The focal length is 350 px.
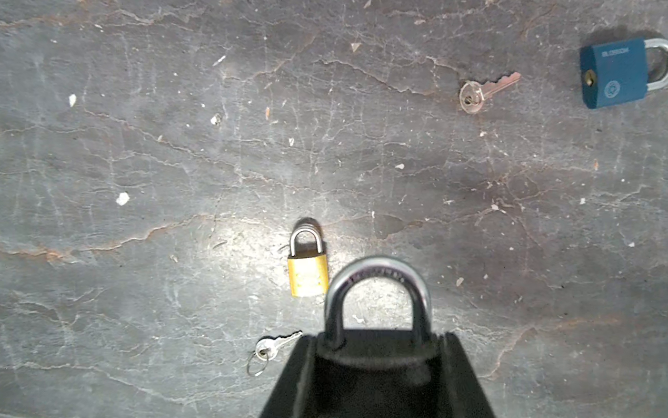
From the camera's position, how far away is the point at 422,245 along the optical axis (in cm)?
24.1

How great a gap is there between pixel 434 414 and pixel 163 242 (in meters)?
0.203

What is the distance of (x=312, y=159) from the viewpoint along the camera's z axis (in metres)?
0.225

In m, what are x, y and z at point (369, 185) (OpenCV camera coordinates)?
(0.025, -0.015, 0.230)

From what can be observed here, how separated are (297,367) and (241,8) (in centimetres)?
18.9

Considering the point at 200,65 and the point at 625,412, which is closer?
the point at 200,65

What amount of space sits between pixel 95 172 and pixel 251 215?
0.095 metres

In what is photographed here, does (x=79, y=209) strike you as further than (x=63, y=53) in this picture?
Yes

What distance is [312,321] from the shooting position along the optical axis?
0.257 metres

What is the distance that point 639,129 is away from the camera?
218 mm

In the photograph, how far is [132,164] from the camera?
0.744 feet

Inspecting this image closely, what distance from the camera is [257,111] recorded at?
0.217 metres

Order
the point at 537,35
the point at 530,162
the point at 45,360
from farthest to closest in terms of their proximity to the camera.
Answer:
the point at 45,360 → the point at 530,162 → the point at 537,35

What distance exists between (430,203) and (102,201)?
205 millimetres

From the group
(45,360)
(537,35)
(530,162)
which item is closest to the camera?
(537,35)

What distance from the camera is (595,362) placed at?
0.880ft

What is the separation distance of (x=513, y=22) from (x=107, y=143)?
25.9 cm

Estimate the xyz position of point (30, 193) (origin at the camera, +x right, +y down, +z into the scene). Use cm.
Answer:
(-17.9, -1.1, 23.3)

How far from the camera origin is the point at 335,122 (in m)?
0.218

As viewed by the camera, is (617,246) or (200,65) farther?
(617,246)

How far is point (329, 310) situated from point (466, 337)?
20.2 cm

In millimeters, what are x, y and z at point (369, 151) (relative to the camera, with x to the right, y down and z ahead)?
(24, -35, 223)

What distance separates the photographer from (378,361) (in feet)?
0.282
